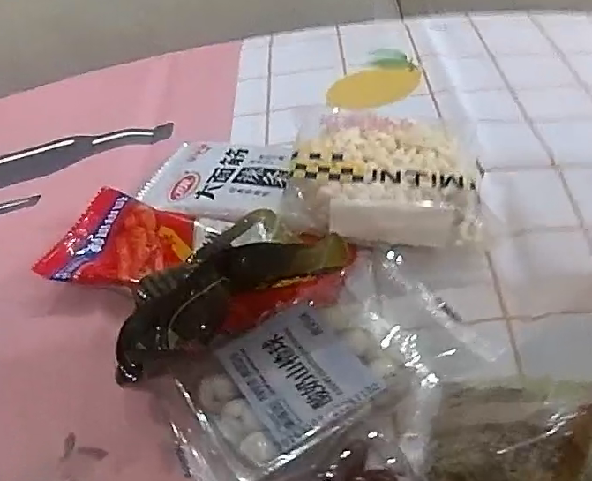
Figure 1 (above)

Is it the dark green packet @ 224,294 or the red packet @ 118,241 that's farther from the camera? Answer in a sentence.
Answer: The red packet lies farther out.
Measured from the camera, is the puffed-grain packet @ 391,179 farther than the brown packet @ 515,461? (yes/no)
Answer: yes
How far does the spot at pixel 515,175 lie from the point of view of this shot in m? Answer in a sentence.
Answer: I'd say 0.318 metres.
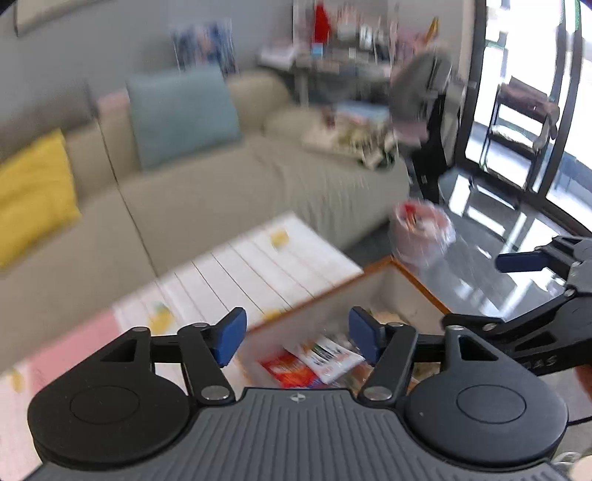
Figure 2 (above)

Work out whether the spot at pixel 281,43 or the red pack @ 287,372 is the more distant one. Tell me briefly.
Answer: Probably the spot at pixel 281,43.
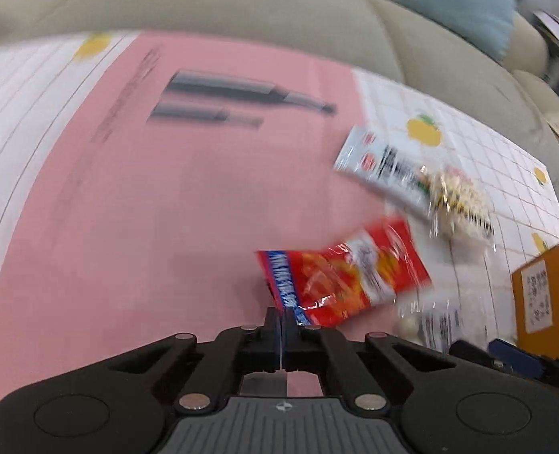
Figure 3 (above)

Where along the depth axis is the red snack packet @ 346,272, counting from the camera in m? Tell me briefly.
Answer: About 0.181 metres from the camera.
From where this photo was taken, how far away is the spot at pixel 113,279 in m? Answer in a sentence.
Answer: The camera is 0.166 metres from the spot at pixel 113,279.
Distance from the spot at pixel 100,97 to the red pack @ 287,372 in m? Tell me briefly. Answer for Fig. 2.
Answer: 1.346 metres
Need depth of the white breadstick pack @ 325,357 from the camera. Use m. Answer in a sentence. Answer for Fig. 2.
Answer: It's 0.371 metres away.
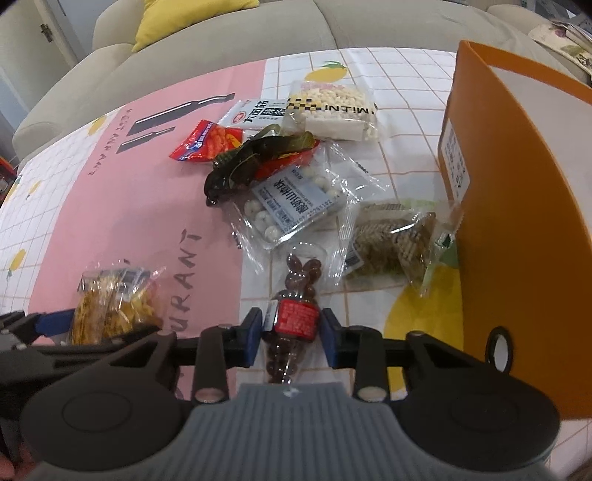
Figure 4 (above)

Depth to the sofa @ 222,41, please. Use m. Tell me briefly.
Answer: Roughly 0.463 metres.
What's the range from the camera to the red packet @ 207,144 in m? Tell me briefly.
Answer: About 0.256 metres from the camera.
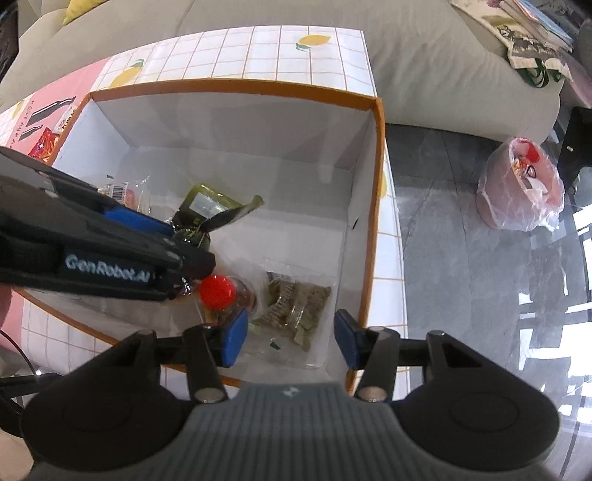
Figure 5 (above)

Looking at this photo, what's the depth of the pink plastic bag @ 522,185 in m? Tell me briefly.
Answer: Approximately 0.479 metres.
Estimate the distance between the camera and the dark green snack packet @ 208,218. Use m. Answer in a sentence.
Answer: Its depth is about 0.197 metres.
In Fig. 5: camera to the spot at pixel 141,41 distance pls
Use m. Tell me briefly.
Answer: 0.401 metres.
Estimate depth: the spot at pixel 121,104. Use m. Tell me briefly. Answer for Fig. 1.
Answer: Roughly 0.445 metres.
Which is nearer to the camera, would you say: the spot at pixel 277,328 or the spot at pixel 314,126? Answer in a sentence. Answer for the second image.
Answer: The closer one is the spot at pixel 277,328.
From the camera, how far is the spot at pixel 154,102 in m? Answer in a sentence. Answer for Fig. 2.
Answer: That's 0.884 metres.
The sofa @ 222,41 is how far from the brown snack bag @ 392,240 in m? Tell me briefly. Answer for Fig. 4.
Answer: ~0.585 metres
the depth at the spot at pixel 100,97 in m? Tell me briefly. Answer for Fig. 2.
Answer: About 0.885 metres.
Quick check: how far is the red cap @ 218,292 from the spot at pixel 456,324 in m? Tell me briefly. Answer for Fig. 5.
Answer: Just about 0.707 metres.
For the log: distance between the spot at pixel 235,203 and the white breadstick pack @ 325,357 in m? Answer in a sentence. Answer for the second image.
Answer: My estimate is 0.528 metres.
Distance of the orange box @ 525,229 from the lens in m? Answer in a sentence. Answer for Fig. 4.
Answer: It's 0.085 metres away.
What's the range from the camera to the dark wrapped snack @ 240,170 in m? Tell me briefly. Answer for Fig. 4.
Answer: Depth: 0.199 metres.
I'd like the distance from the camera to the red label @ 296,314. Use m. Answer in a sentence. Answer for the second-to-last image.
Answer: I'd say 0.130 metres.
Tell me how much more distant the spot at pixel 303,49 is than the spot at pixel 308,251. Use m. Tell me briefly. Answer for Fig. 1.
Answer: Estimated 0.204 metres.
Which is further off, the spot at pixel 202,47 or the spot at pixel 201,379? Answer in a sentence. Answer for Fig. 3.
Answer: The spot at pixel 202,47 is deeper.
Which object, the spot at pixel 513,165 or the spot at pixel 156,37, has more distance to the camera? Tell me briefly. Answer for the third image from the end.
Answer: The spot at pixel 513,165, by depth.
